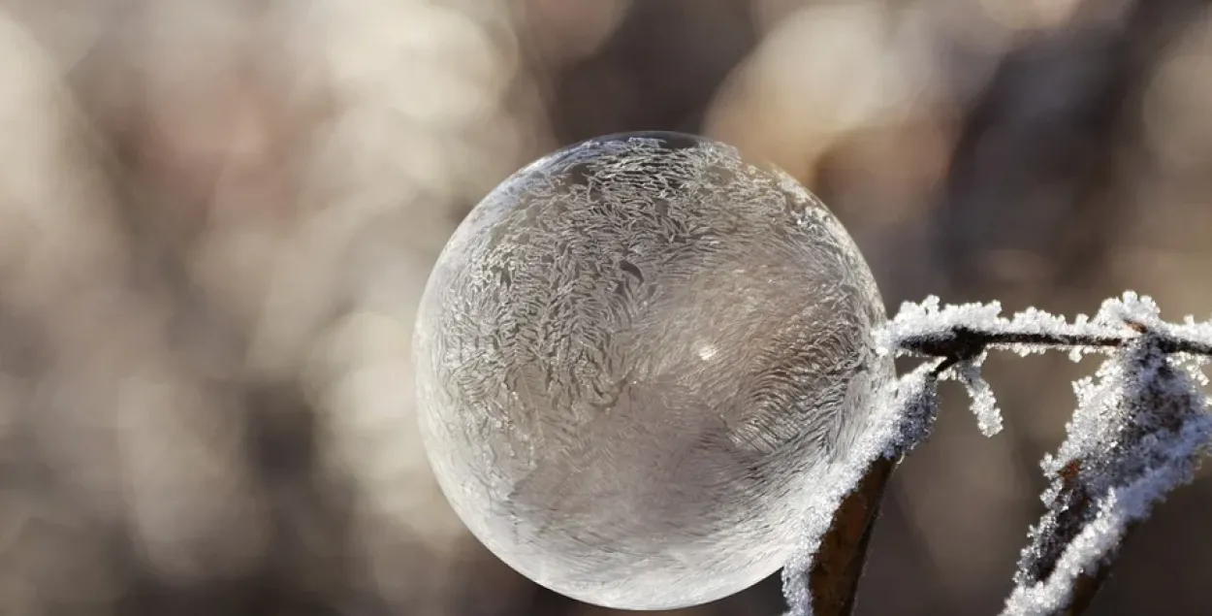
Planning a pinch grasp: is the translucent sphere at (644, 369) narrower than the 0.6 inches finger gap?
nope
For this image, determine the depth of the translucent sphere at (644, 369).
~86 millimeters
